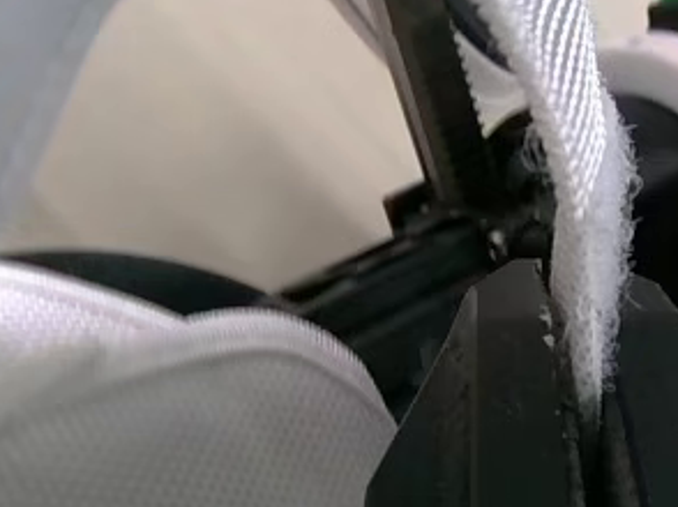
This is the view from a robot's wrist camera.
* **the surface at (397, 452) z-depth:** 6.8 cm
* **depth at the surface at (298, 245):** 23.5 cm
* **the surface at (653, 70) distance to camera:** 14.5 cm
* **Euclidean distance the surface at (626, 422) to the surface at (397, 452):** 1.7 cm
* **the surface at (626, 422) depth from viewpoint:** 6.5 cm
* **closest between the surface at (609, 120) and the surface at (107, 210):** the surface at (609, 120)
* **the surface at (526, 367) depth (from camera):** 7.0 cm
* **spatial distance the surface at (298, 245) to the surface at (653, 70):** 11.3 cm
